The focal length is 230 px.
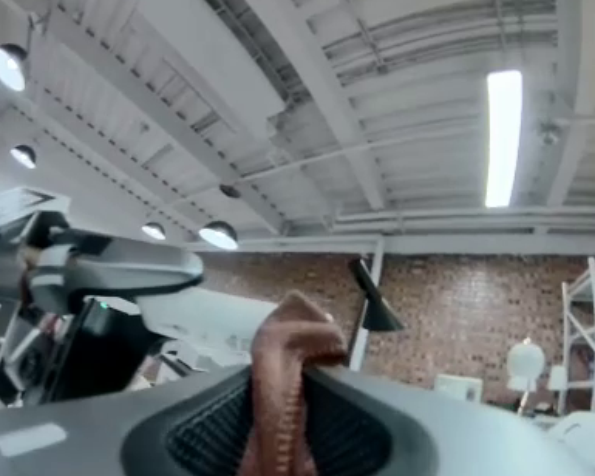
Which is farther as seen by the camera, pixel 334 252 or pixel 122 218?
pixel 122 218

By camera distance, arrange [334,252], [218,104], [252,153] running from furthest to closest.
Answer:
[334,252] > [252,153] > [218,104]

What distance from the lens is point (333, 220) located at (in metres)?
3.153

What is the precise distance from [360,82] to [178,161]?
3.037 m

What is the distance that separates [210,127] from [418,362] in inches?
141.81

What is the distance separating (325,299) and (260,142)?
2181 millimetres

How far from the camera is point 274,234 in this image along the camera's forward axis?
421.6 cm

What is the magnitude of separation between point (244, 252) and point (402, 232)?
2924mm

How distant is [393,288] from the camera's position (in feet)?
8.694

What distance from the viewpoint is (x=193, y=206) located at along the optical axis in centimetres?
477.6

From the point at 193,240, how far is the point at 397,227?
16.622 ft

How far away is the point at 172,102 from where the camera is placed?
2.432 meters

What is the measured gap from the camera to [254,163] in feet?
10.281

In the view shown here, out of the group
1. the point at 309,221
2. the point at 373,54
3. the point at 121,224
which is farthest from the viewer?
the point at 121,224

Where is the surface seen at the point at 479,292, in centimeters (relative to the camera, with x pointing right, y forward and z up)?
(192.6, 208.2, -54.5)

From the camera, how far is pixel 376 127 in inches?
83.68

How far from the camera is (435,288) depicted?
2379 millimetres

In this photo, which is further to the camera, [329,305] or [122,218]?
[122,218]

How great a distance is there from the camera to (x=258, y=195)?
11.944ft

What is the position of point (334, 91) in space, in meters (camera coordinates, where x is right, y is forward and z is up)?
(0.308, 1.733, 1.182)

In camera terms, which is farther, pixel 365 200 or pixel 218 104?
pixel 365 200

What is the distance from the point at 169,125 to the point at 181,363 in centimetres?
281.6

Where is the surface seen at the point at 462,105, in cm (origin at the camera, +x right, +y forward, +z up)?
(139.1, 161.8, 112.1)
